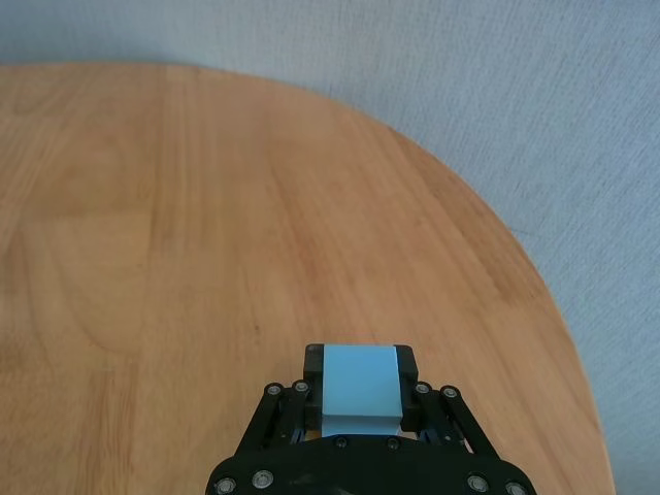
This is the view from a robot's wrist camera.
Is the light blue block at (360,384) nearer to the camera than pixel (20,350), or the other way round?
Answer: the light blue block at (360,384)
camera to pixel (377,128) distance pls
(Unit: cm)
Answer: 36.5 centimeters
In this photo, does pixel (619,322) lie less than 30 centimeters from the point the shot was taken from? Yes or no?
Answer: no
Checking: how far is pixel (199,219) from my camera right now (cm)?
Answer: 25.9 centimeters
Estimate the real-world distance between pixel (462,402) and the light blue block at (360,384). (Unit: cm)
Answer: 3.5 centimeters
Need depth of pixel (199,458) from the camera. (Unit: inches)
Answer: 6.3 inches
